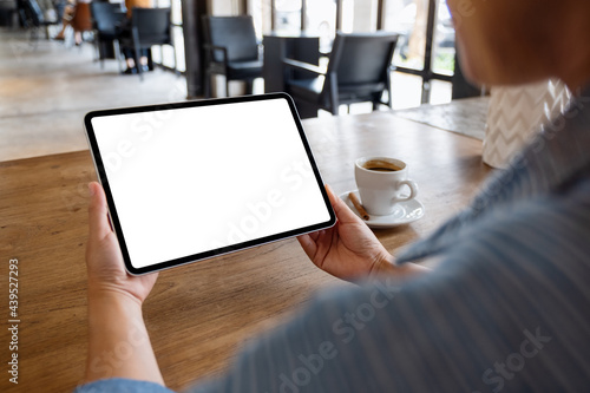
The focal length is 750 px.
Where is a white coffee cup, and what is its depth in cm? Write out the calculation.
Pixel: (382, 183)
Opposite edges: (359, 158), (399, 202)
Apparent span = sqrt((399 - 359)**2 + (202 - 158)**2) = 59 px
Actual span ~ 9.2 cm
Distance from the camera = focal length * actual span / apparent span = 750 * 9.2 / 59 = 116.9 cm
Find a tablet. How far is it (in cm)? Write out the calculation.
Pixel: (204, 178)
Opposite edges: (100, 178), (320, 176)
Apparent span = sqrt((320 - 100)**2 + (178 - 176)**2) = 220 px
Actual span ~ 28.8 cm
Distance from the camera = focal length * actual span / apparent span = 750 * 28.8 / 220 = 98.2 cm
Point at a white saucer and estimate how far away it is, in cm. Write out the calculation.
Pixel: (394, 217)
Opposite edges: (340, 197), (423, 216)
Apparent span = sqrt((423 - 340)**2 + (216 - 197)**2) = 85 px
Actual span ~ 13.3 cm
Distance from the camera = focal length * actual span / apparent span = 750 * 13.3 / 85 = 117.4 cm
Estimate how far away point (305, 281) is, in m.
1.014
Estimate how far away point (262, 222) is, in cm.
99.0
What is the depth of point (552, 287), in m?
0.587
